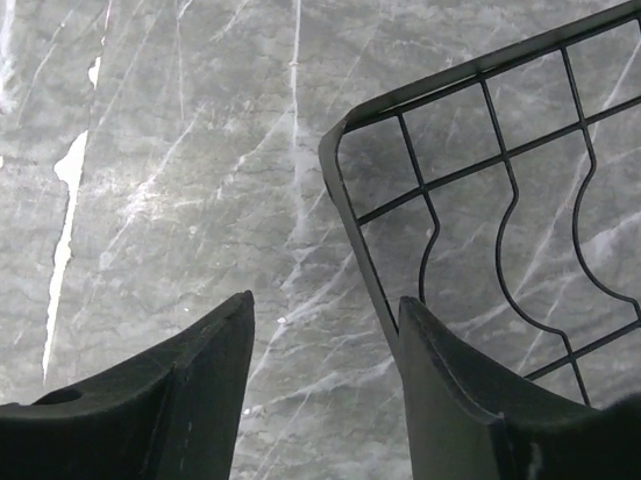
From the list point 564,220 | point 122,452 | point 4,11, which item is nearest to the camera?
point 122,452

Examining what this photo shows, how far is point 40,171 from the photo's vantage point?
0.20 meters

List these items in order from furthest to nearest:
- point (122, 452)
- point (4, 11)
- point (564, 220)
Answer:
point (564, 220), point (4, 11), point (122, 452)

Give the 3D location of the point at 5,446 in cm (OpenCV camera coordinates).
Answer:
(-2.8, 1.9, 4.6)

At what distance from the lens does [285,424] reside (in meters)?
0.22

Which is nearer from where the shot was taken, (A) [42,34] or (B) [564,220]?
(A) [42,34]

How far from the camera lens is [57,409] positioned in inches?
2.48

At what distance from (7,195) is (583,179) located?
245mm

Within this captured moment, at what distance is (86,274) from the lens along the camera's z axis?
0.21 m

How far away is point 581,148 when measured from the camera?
0.23m

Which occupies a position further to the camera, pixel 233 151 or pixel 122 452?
pixel 233 151

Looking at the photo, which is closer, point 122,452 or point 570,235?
point 122,452

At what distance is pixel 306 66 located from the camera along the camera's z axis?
208 millimetres

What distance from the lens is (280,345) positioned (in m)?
0.22

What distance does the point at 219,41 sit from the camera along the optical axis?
0.668 feet

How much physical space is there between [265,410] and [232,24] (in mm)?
162

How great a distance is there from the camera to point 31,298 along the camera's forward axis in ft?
0.68

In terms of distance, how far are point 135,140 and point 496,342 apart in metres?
0.18

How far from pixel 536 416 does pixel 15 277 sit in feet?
0.68

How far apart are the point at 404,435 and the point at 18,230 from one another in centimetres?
18.5

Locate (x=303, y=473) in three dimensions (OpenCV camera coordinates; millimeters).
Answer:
(-8, 105, 226)

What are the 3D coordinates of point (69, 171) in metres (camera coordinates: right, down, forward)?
(-0.099, -0.027, 0.203)

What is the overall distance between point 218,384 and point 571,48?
210 mm
